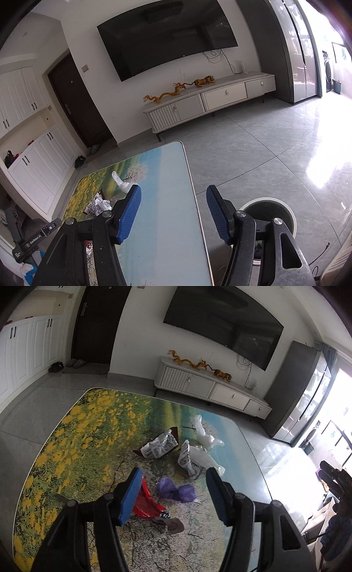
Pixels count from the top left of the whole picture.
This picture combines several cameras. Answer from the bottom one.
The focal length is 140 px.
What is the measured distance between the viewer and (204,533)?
0.594 feet

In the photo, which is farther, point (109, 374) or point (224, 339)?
point (109, 374)

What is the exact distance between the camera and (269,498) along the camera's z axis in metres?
0.276

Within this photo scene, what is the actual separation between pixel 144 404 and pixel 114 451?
199mm

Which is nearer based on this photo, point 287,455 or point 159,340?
point 159,340

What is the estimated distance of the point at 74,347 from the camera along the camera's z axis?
1468 mm

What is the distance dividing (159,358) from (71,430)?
1.428 m

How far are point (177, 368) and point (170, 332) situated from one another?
479 mm

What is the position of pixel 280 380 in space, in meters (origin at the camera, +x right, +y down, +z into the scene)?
(1.765, -0.896, 1.598)

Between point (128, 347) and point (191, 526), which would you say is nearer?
point (191, 526)

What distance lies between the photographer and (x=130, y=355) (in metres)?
1.322

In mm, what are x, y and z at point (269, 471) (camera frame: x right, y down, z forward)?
(1025, 398, 1155)

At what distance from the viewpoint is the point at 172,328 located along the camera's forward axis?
1.154 metres

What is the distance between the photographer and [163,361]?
4.009 feet

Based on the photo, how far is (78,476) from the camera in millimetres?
184

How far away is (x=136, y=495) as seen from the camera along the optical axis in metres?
0.095

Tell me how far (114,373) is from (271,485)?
2161 mm
